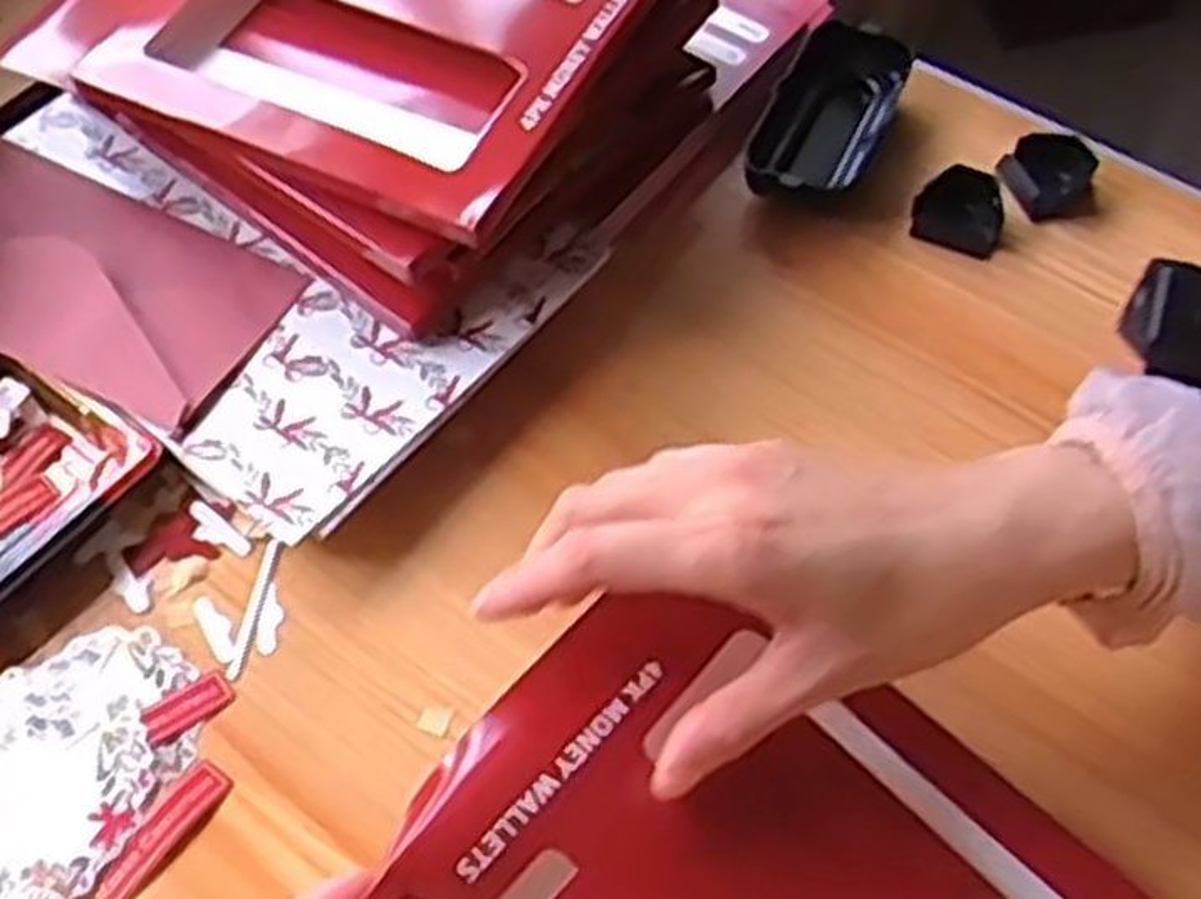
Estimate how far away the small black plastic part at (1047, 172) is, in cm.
57.1
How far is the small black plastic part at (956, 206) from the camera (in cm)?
55.7
